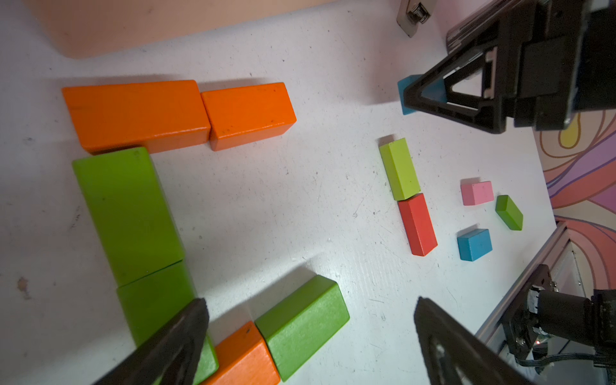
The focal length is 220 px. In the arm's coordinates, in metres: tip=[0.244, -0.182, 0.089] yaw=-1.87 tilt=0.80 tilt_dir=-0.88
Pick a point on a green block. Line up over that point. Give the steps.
Green block: pixel (298, 325)
Where the gripper would land: (259, 279)
Gap right in the picture ≈ 0.019 m
Gap up in the picture ≈ -0.024 m
Picture right, in the arm's axes = (cos(yaw), sin(yaw)) = (cos(-1.87), sin(-1.87)) = (-0.295, -0.956)
Picture up, in the arm's axes = (-sin(yaw), cos(yaw)) = (0.956, -0.295)
Move = gap right * picture right + gap up * picture up = 0.019 * (-0.295, -0.956) + (-0.024) * (0.956, -0.295) = (-0.029, -0.011) m
Goal = tip + move = (0.244, -0.182) + (-0.029, -0.011) = (0.215, -0.193) m
Distance to move = sqrt((-0.029)^2 + (-0.011)^2) = 0.031 m
Lined up to begin with (within 0.02 m)? 0.031 >= 0.02, so no
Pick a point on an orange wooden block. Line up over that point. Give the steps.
Orange wooden block: pixel (247, 366)
Where the gripper would land: (259, 279)
Gap right in the picture ≈ -0.013 m
Gap up in the picture ≈ -0.039 m
Picture right, in the arm's axes = (cos(yaw), sin(yaw)) = (cos(-1.87), sin(-1.87)) = (-0.295, -0.956)
Picture up, in the arm's axes = (-sin(yaw), cos(yaw)) = (0.956, -0.295)
Move = gap right * picture right + gap up * picture up = -0.013 * (-0.295, -0.956) + (-0.039) * (0.956, -0.295) = (-0.033, 0.024) m
Goal = tip + move = (0.244, -0.182) + (-0.033, 0.024) = (0.211, -0.158) m
Distance to move = sqrt((-0.033)^2 + 0.024^2) = 0.041 m
Lined up to begin with (within 0.02 m)? 0.041 >= 0.02, so no
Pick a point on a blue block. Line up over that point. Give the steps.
Blue block: pixel (473, 242)
Where the gripper would land: (259, 279)
Gap right in the picture ≈ 0.282 m
Gap up in the picture ≈ 0.017 m
Picture right, in the arm's axes = (cos(yaw), sin(yaw)) = (cos(-1.87), sin(-1.87)) = (-0.295, -0.956)
Picture up, in the arm's axes = (-sin(yaw), cos(yaw)) = (0.956, -0.295)
Move = gap right * picture right + gap up * picture up = 0.282 * (-0.295, -0.956) + 0.017 * (0.956, -0.295) = (-0.067, -0.275) m
Goal = tip + move = (0.244, -0.182) + (-0.067, -0.275) = (0.177, -0.457) m
Distance to move = sqrt((-0.067)^2 + (-0.275)^2) = 0.283 m
Lined up to begin with (within 0.02 m)? 0.283 >= 0.02, so no
